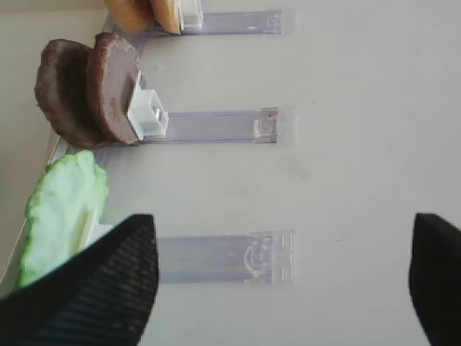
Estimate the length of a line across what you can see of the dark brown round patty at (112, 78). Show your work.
True span ≈ 8.0 cm
Edges: (111, 138), (114, 34)
Span in pixels = √((114 - 111)² + (138 - 34)²) = 104 px
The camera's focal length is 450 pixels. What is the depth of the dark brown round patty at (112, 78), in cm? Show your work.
Distance from the camera = focal length · true span / span in pixels = 450 · 8.0 / 104 = 34.6 cm
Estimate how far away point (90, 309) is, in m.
0.084
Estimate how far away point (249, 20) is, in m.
0.503
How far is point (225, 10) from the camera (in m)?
0.515
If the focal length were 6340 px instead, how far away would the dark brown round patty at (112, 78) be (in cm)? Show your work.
Distance from the camera = focal length · true span / span in pixels = 6340 · 8.0 / 104 = 487.7 cm
